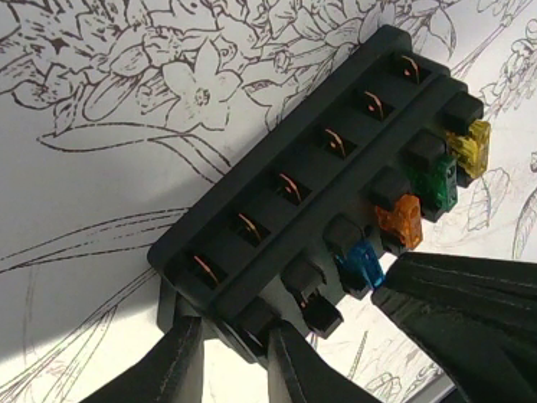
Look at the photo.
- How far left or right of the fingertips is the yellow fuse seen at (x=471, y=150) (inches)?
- 2.8 inches right to line up with the yellow fuse seen at (x=471, y=150).
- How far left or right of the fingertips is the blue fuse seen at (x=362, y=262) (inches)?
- 1.5 inches right to line up with the blue fuse seen at (x=362, y=262).
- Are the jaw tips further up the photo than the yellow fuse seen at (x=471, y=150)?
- No.
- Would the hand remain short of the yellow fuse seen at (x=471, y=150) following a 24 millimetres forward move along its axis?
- Yes
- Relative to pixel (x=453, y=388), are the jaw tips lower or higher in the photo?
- In the photo, the jaw tips appear higher than pixel (x=453, y=388).
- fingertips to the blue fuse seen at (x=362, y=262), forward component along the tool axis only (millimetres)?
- About 11 millimetres, forward only.
